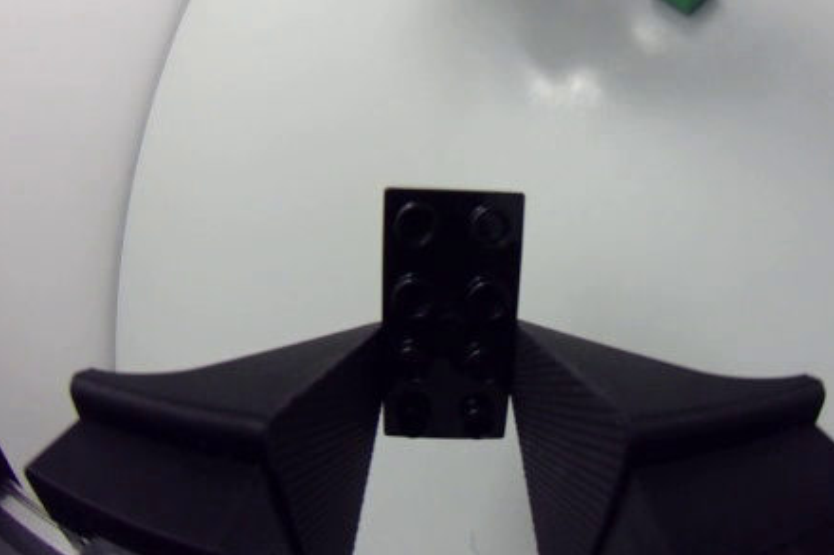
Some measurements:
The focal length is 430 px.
object width the black two-by-four brick ... 3.1 cm
camera-to-black two-by-four brick distance ... 9.9 cm
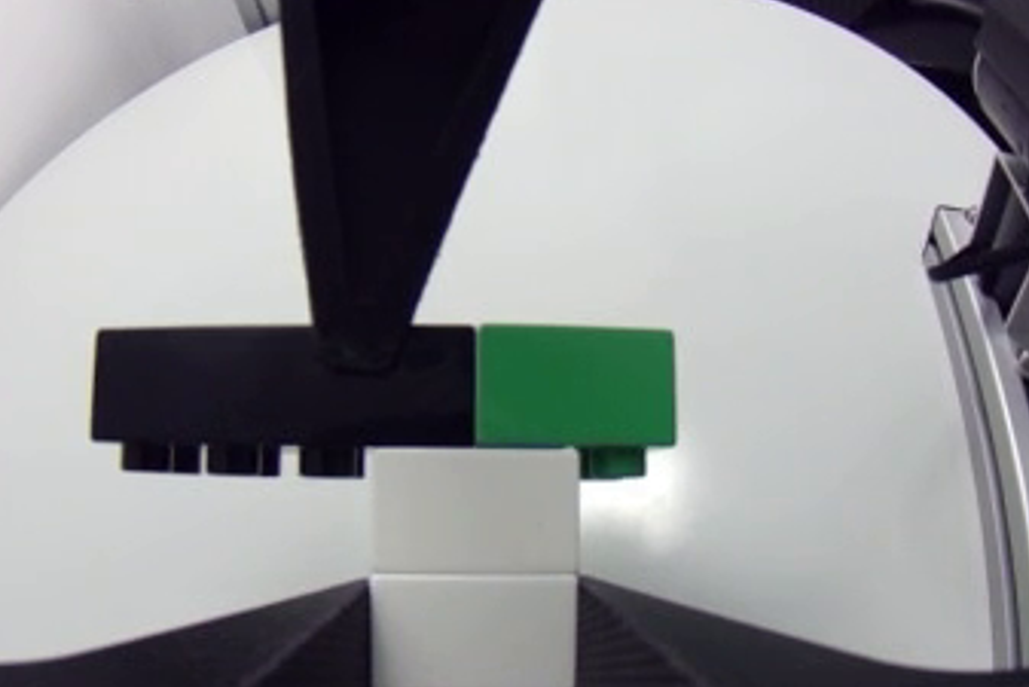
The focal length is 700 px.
object width the green brick located at (x=578, y=383) ... 1.9 cm
camera-to-black brick located at (x=282, y=395) distance ... 10.7 cm
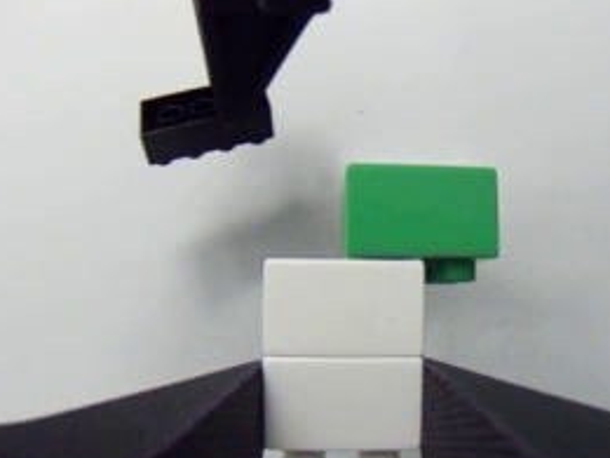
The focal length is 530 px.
camera-to-black brick located at (x=207, y=125) distance ... 23.5 cm
